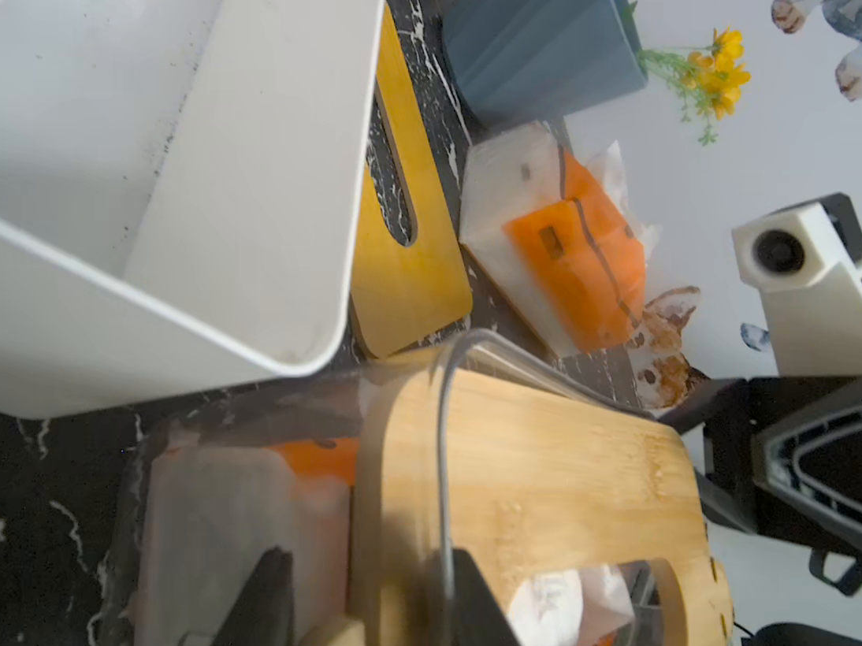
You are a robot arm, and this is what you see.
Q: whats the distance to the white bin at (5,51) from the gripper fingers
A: 6.2 in
